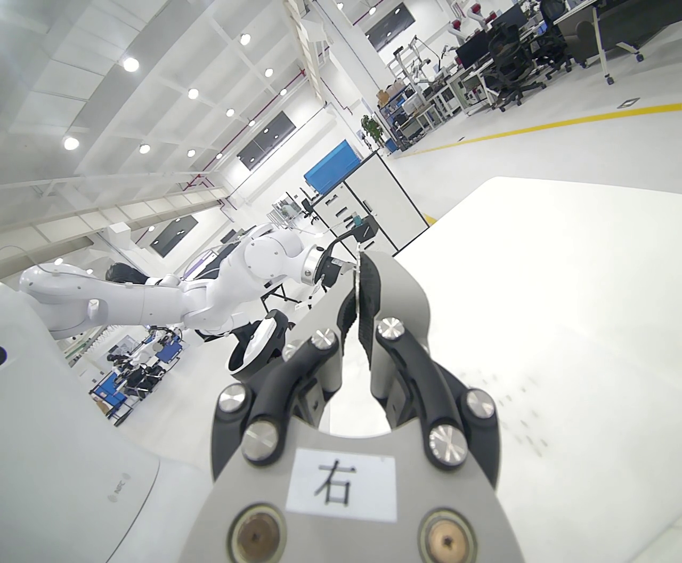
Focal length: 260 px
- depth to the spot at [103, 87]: 10 ft
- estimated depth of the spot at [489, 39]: 12 ft
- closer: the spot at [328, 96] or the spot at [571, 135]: the spot at [571, 135]
